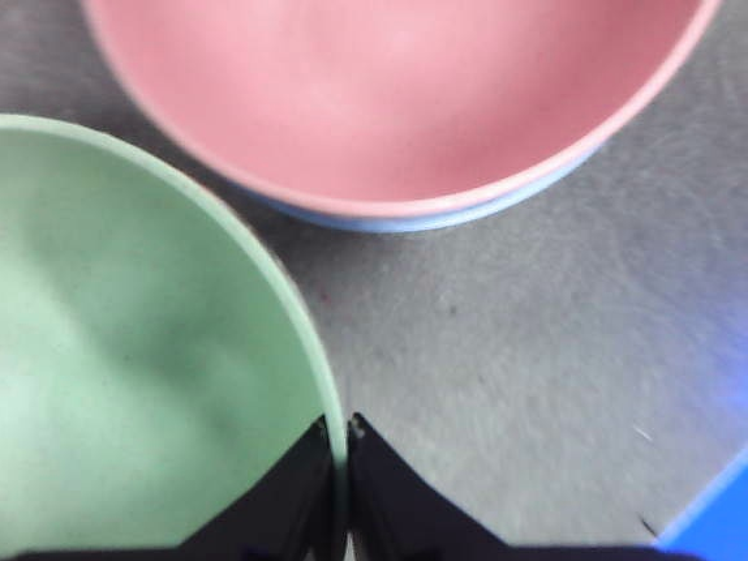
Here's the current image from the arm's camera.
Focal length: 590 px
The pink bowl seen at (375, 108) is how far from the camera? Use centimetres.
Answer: 22.0
